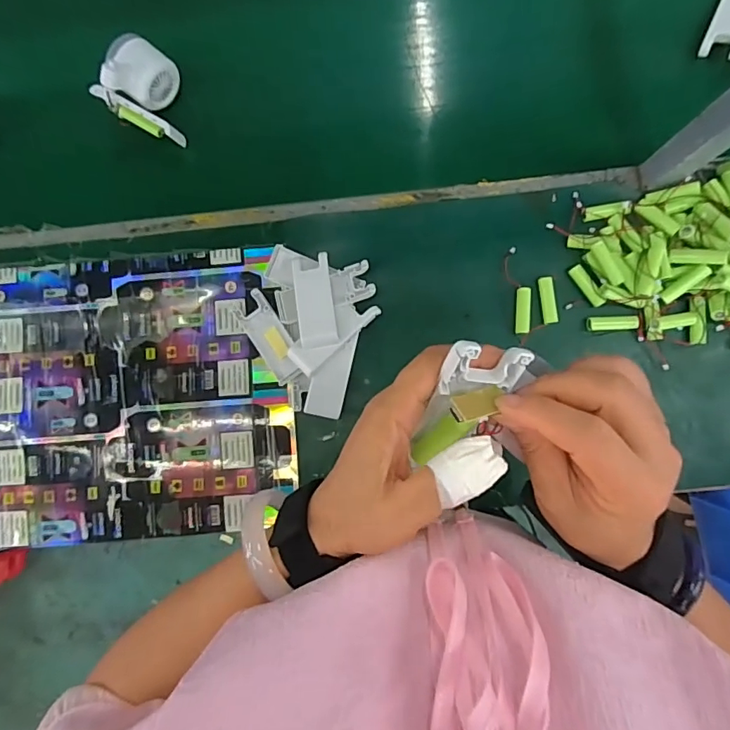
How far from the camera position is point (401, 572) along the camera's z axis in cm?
25.8

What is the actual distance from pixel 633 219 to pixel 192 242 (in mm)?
483

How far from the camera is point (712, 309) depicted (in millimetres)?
501

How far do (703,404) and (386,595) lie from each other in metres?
0.444

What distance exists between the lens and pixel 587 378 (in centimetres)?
23.4

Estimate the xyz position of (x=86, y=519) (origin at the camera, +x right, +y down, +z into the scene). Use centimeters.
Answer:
(-31.2, 17.3, 54.9)

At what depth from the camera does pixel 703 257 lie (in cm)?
48.8

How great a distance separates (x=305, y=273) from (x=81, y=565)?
4.009 ft

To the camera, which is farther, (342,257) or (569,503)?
(342,257)

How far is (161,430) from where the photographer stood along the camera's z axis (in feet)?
1.805

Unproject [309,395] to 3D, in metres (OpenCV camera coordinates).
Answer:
(-0.060, 0.033, 0.527)

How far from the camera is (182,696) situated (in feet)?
0.619

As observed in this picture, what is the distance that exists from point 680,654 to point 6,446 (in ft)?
2.108

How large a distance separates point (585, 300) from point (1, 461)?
2.197 feet

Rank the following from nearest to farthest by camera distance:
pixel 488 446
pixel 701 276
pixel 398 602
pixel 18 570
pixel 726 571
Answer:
1. pixel 488 446
2. pixel 398 602
3. pixel 701 276
4. pixel 726 571
5. pixel 18 570

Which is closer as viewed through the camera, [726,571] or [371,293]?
[371,293]

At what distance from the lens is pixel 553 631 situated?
0.226 metres

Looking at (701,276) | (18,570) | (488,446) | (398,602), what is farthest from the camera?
(18,570)

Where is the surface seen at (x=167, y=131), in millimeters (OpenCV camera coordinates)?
(-219, -258, 543)

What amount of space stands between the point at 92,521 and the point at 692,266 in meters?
0.694

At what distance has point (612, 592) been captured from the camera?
25.1 cm

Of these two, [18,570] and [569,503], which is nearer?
[569,503]

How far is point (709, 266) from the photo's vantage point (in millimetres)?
485
